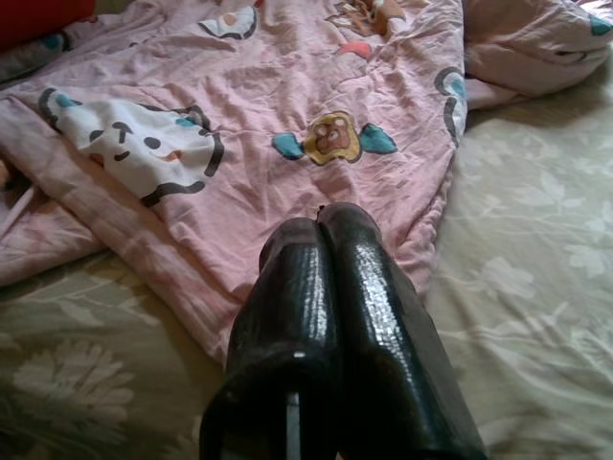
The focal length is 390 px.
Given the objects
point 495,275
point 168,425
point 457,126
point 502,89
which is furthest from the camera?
point 502,89

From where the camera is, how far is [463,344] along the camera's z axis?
0.277 m

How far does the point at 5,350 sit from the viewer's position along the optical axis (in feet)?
0.982

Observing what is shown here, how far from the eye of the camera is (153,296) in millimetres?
304

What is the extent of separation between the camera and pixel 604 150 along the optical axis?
44.7 centimetres

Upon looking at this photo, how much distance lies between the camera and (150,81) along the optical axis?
0.525 meters

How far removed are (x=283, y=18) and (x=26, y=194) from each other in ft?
1.733

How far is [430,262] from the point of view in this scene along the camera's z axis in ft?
0.986

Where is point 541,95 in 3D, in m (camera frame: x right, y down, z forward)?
(0.333, -0.182, 0.537)

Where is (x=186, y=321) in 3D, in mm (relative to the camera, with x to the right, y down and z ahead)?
(-88, 71, 281)

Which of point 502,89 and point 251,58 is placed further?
point 251,58

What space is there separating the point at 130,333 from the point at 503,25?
0.567m

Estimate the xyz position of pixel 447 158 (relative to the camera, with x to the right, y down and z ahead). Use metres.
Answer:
(0.136, -0.063, 0.366)

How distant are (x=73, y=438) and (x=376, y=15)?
77.8 centimetres

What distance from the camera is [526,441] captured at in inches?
9.36

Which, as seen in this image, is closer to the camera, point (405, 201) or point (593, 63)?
point (405, 201)

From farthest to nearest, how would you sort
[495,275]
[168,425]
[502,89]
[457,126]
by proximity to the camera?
1. [502,89]
2. [457,126]
3. [495,275]
4. [168,425]

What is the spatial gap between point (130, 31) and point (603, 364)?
0.787 metres

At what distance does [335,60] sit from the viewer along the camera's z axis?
0.508m

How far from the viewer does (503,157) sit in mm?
441

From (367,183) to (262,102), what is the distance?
184 mm

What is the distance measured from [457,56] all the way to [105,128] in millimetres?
398

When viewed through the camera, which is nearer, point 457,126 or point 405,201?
point 405,201
